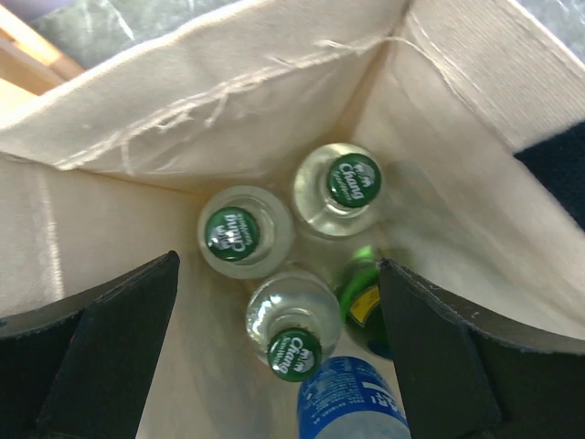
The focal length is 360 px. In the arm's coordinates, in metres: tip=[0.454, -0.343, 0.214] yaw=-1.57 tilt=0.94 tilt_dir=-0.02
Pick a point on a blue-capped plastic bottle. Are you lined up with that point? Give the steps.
Blue-capped plastic bottle: pixel (345, 401)
Spot straight below the gripper: (278, 257)
Gap right in the picture ≈ 0.037 m
Gap up in the picture ≈ -0.076 m
Picture right, in the arm's axes = (cos(yaw), sin(yaw)) = (cos(-1.57), sin(-1.57)) = (0.001, -1.000)
Picture up, in the arm's axes = (-sin(yaw), cos(yaw)) = (1.000, 0.001)
Move = gap right × picture right + gap up × picture up = 0.037 × (0.001, -1.000) + (-0.076) × (1.000, 0.001) = (-0.076, -0.037) m
Goal = tip + move = (0.454, -0.343) + (-0.076, -0.037) = (0.378, -0.380) m
Distance to move = √((-0.076)² + (-0.037)²) = 0.085 m
Lined up (within 0.02 m)? 0.085 ≥ 0.02, so no
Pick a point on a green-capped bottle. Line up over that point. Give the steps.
Green-capped bottle: pixel (244, 229)
Spot straight below the gripper: (278, 257)
Gap right in the picture ≈ -0.016 m
Gap up in the picture ≈ 0.015 m
Picture right, in the arm's axes = (cos(yaw), sin(yaw)) = (cos(-1.57), sin(-1.57)) = (0.001, -1.000)
Picture up, in the arm's axes = (-sin(yaw), cos(yaw)) = (1.000, 0.001)
Move = gap right × picture right + gap up × picture up = -0.016 × (0.001, -1.000) + 0.015 × (1.000, 0.001) = (0.015, 0.016) m
Goal = tip + move = (0.454, -0.343) + (0.015, 0.016) = (0.469, -0.327) m
Distance to move = √(0.015² + 0.016²) = 0.022 m
Lined up already (within 0.02 m)? 0.022 ≥ 0.02, so no
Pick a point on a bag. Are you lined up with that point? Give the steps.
Bag: pixel (448, 86)
Spot straight below the gripper: (278, 257)
Gap right in the picture ≈ 0.054 m
Gap up in the picture ≈ 0.059 m
Picture right, in the arm's axes = (cos(yaw), sin(yaw)) = (cos(-1.57), sin(-1.57)) = (0.001, -1.000)
Picture up, in the arm's axes = (-sin(yaw), cos(yaw)) = (1.000, 0.001)
Move = gap right × picture right + gap up × picture up = 0.054 × (0.001, -1.000) + 0.059 × (1.000, 0.001) = (0.059, -0.054) m
Goal = tip + move = (0.454, -0.343) + (0.059, -0.054) = (0.513, -0.397) m
Distance to move = √(0.059² + (-0.054)²) = 0.080 m
Lined up (within 0.02 m)? 0.080 ≥ 0.02, so no
